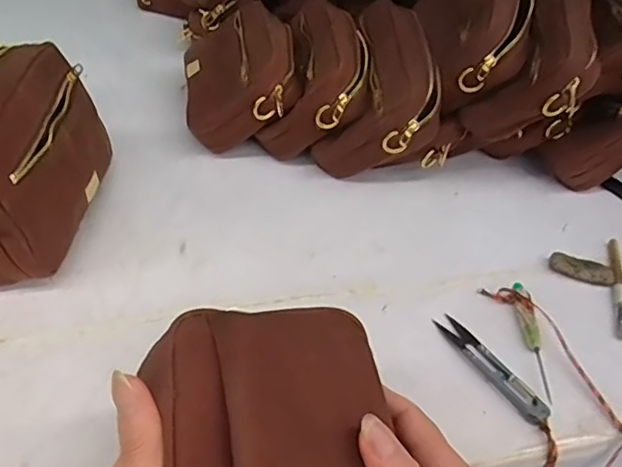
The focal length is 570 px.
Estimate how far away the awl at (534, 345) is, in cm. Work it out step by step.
Opposite edges: (515, 282), (552, 403)
Actual size ≈ 9.8 cm
Size in the image = √((552 − 515)² + (403 − 282)²) = 127 px
Depth = focal length × actual size / size in the image = 570 × 9.8 / 127 = 44.0 cm
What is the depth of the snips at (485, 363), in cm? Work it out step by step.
Opposite edges: (444, 314), (548, 418)
Actual size ≈ 10.8 cm
Size in the image = √((548 − 444)² + (418 − 314)²) = 147 px
Depth = focal length × actual size / size in the image = 570 × 10.8 / 147 = 41.9 cm
